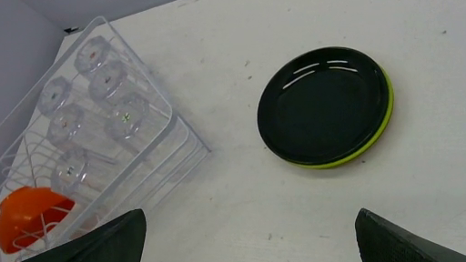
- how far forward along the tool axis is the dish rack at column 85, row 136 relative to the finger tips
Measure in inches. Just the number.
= 10.0
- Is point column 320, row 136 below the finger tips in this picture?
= no
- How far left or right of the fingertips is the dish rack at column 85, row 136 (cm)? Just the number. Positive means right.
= -22.3
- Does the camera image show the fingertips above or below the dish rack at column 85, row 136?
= below
